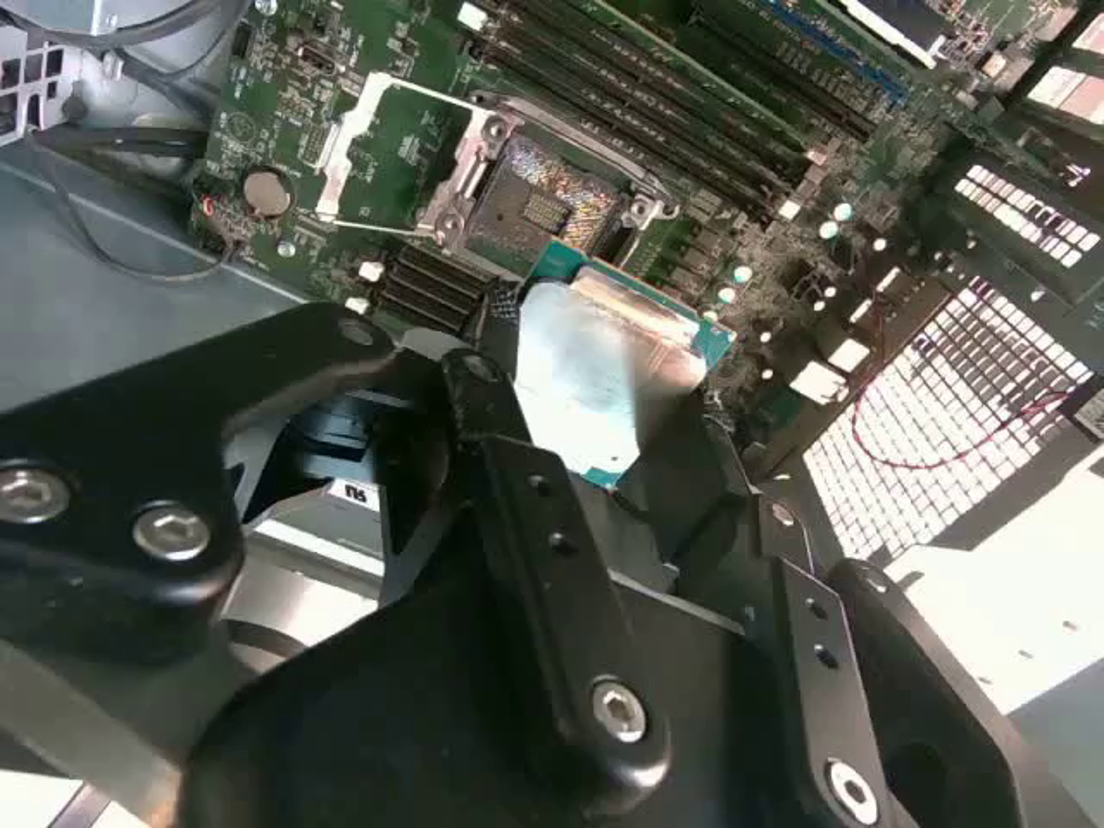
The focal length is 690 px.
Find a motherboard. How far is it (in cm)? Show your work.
Pixel: (730, 150)
Endpoints: (195, 205), (908, 205)
Size in pixels = 908 - 195 = 713 px
Actual size ≈ 31.0 cm
Depth = focal length × actual size / size in pixels = 690 × 31.0 / 713 = 30.0 cm
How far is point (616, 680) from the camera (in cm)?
6.5
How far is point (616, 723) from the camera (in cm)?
6.1
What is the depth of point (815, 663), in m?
0.081
